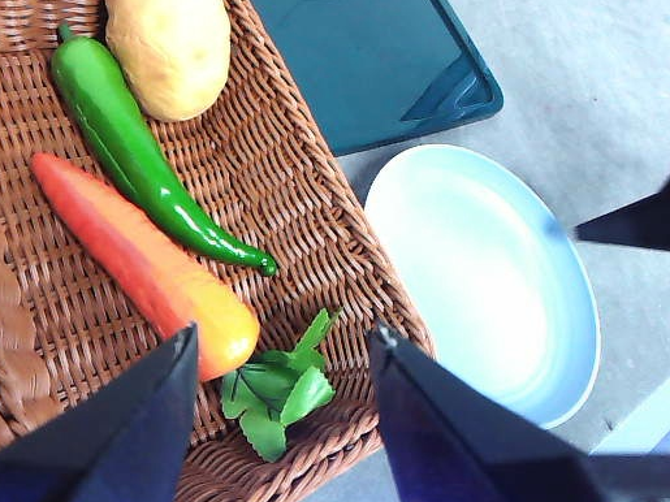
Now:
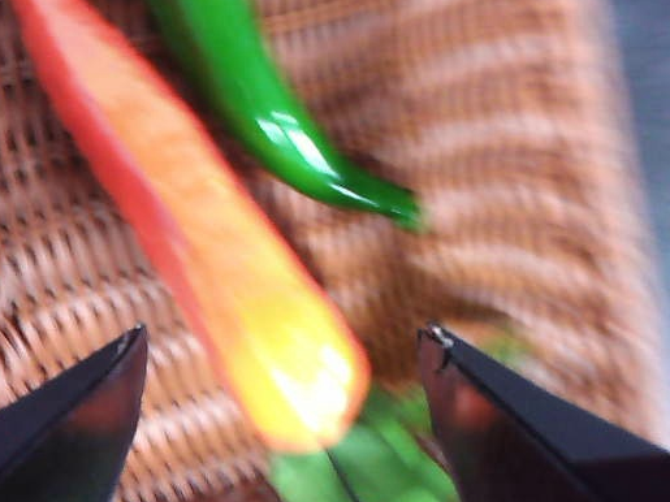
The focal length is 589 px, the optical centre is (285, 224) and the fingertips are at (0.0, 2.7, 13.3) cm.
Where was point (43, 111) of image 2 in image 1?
[52, 233]
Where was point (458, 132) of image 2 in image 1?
[288, 213]
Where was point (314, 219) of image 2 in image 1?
[219, 275]
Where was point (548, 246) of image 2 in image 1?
[349, 254]
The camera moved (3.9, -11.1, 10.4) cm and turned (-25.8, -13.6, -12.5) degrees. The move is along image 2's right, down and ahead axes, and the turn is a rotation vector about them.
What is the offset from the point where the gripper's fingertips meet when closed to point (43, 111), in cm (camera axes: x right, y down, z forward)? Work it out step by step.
In image 1: (52, 233)
Lens distortion: small
Corrected for the turn = (52, 233) rotated by (25.8, 13.6, 12.5) degrees = (220, -80)
Disparity in y = -80 - 111 = -191 px
Pixels from centre = -80 - 224 = -304 px
Depth = (focal length * move down - pixels from centre * move ahead) / disparity = (589 * (-11.1) - (-304) * 10.4) / (-191) = (-6537.9 - (-3161.6)) / (-191) = -3376.3 / (-191) = 17.7 cm
Right of the camera = (x - centre x) * depth / focal length = (43 - 285) * 17.7 / 589 = -7.3 cm
Down from the camera = (y - centre y) * depth / focal length = (111 - 224) * 17.7 / 589 = -3.4 cm
From the fingertips = (right, down, depth) - fingertips = (-7.3, -3.4, 17.7) - (0.0, 2.7, 13.3) = (-7.3, -6.1, 4.4) cm
Would the fingertips close on that exact spot? no
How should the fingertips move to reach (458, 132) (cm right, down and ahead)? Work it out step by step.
In image 1: (288, 213)
Lens distortion: small
Corrected for the turn = (288, 213) rotated by (25.8, 13.6, 12.5) degrees = (476, -60)
Disparity in y = -60 - 132 = -192 px
Pixels from centre = -60 - 224 = -284 px
Depth = (focal length * move down - pixels from centre * move ahead) / disparity = (589 * (-11.1) - (-284) * 10.4) / (-192) = (-6537.9 - (-2953.6)) / (-192) = -3584.3 / (-192) = 18.7 cm
Right of the camera = (x - centre x) * depth / focal length = (458 - 285) * 18.7 / 589 = 5.5 cm
Down from the camera = (y - centre y) * depth / focal length = (132 - 224) * 18.7 / 589 = -2.9 cm
From the fingertips = (right, down, depth) - fingertips = (5.5, -2.9, 18.7) - (0.0, 2.7, 13.3) = (5.5, -5.6, 5.4) cm
Would the fingertips close on that exact spot? no
